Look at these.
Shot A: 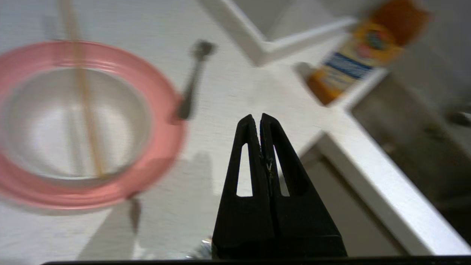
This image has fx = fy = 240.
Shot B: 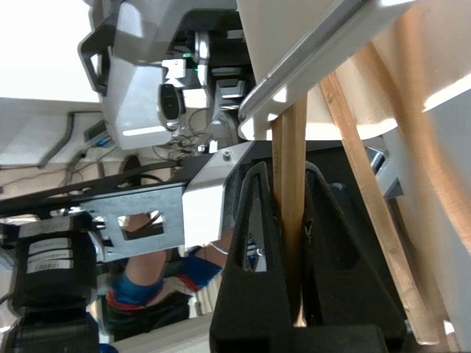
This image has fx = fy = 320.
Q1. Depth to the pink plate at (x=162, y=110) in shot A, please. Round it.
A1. 11 inches

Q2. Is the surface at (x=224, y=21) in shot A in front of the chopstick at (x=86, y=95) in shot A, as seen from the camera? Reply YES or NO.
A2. NO

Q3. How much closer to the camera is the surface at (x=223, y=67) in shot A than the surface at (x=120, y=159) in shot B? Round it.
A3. 40 inches

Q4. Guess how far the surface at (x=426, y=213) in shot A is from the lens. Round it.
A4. 16 inches

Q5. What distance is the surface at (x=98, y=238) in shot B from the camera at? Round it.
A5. 16 inches

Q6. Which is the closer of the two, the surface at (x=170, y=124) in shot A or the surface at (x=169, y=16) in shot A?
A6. The surface at (x=170, y=124) in shot A

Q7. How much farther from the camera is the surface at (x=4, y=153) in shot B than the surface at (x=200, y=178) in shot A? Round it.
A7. 38 inches

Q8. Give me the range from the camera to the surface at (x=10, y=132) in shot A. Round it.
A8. 8 inches

